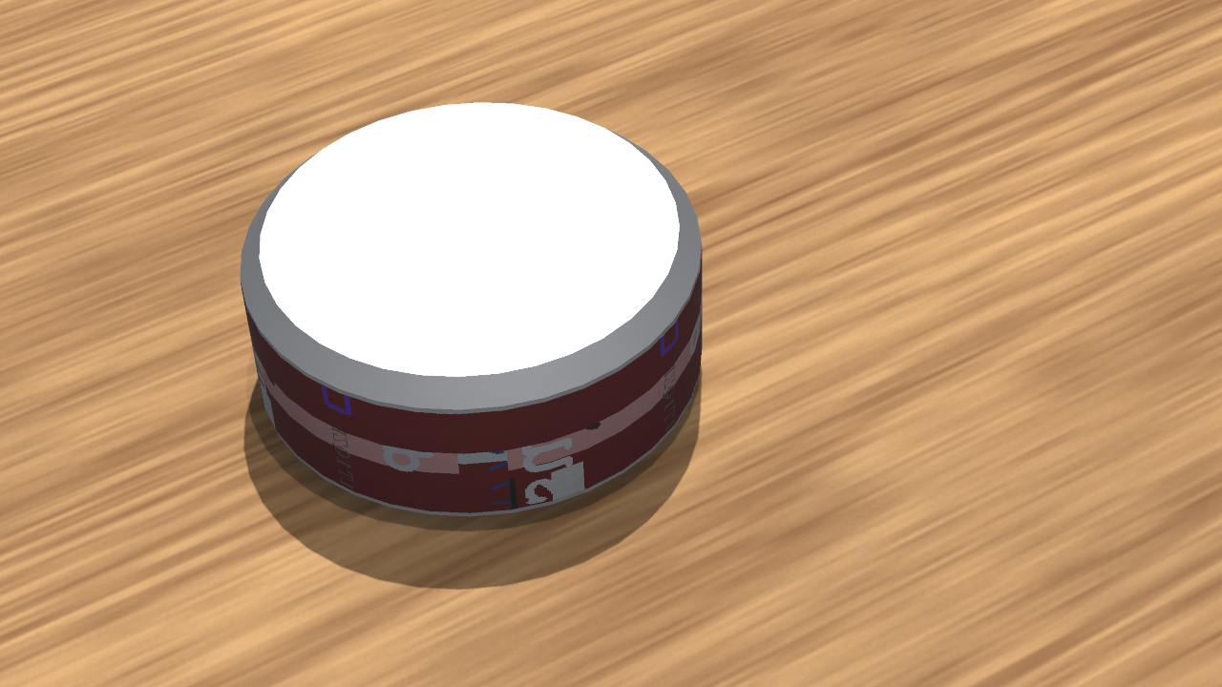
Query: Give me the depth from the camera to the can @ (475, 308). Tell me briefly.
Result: 407 mm.
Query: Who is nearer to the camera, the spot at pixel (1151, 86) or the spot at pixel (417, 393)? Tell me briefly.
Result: The spot at pixel (417, 393) is in front.
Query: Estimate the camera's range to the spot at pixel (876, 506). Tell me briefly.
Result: The spot at pixel (876, 506) sits about 418 mm away.
